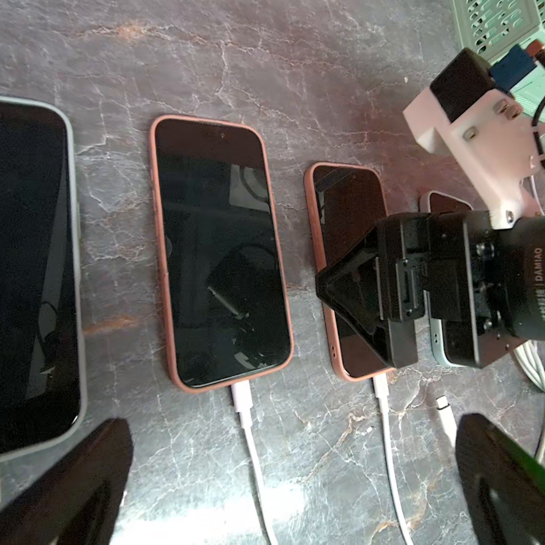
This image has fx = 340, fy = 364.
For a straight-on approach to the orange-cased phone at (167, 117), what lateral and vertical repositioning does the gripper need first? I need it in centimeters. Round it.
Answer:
8 cm left, 6 cm up.
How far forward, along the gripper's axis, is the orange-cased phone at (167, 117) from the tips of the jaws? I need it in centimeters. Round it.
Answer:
15 cm.
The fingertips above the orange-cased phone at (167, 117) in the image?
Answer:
No.
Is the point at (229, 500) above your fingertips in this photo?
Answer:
No.
